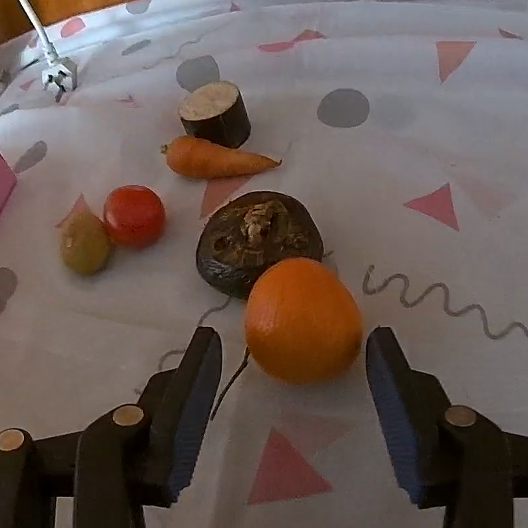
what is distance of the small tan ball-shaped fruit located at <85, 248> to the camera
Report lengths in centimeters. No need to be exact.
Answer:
Roughly 17 centimeters from the viewpoint.
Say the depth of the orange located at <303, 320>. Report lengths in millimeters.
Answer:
Somewhere near 115 millimeters.
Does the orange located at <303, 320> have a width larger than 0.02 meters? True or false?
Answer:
True.
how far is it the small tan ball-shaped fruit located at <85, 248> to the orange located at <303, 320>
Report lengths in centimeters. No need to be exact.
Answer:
My estimate is 11 centimeters.
